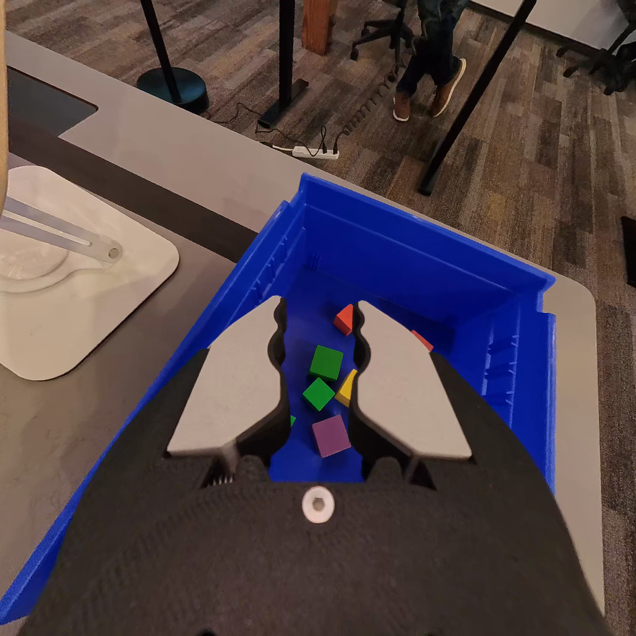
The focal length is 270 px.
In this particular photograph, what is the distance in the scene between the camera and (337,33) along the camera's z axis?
7.289ft

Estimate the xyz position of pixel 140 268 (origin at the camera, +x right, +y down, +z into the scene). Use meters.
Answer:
(-0.179, -0.050, 0.269)

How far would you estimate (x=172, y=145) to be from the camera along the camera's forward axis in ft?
1.145

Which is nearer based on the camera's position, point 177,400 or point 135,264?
point 177,400

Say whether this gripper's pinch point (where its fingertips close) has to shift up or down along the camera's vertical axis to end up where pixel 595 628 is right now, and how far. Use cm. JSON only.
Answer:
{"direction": "down", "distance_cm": 5.4}

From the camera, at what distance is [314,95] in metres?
1.824

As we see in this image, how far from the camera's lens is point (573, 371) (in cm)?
29.1

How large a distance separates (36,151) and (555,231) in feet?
7.229

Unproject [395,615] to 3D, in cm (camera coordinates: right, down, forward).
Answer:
(1.1, 4.3, 3.8)

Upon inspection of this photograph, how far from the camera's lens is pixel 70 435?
208mm

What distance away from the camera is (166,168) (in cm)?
33.2

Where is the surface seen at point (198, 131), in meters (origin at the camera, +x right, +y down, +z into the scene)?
(-0.164, -0.256, 0.367)

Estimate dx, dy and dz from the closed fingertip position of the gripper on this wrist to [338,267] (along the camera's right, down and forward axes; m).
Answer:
(0.021, -0.046, 0.138)

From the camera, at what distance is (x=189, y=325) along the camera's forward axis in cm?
25.6

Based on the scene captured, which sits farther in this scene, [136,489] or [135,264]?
[135,264]

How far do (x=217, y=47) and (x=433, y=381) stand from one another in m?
2.758

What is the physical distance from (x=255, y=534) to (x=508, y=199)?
216.0cm

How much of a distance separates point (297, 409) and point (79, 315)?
0.216 meters

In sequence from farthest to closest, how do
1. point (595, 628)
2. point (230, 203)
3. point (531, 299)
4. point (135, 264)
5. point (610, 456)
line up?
point (610, 456), point (230, 203), point (135, 264), point (531, 299), point (595, 628)

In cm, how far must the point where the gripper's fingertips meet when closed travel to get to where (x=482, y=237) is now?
170.3

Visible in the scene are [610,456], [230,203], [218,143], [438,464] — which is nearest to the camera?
[438,464]

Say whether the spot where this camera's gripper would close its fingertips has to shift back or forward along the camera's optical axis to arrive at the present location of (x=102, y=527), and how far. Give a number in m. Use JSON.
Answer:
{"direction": "back", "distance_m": 0.095}

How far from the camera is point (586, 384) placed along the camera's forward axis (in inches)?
11.29

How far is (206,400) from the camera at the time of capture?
75 millimetres
